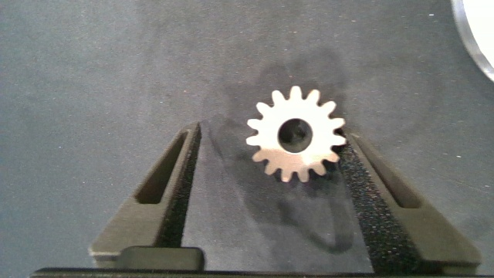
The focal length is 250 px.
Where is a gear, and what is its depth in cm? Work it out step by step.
Location: (297, 109)
Edge pixels: (296, 86), (296, 172)
Span in pixels = 172 - 86 = 86 px
Real span ≈ 3.8 cm
Distance = focal length * real span / span in pixels = 250 * 3.8 / 86 = 11.0 cm
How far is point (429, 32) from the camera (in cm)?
11.7
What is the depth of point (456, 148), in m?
0.13
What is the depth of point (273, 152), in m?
0.12
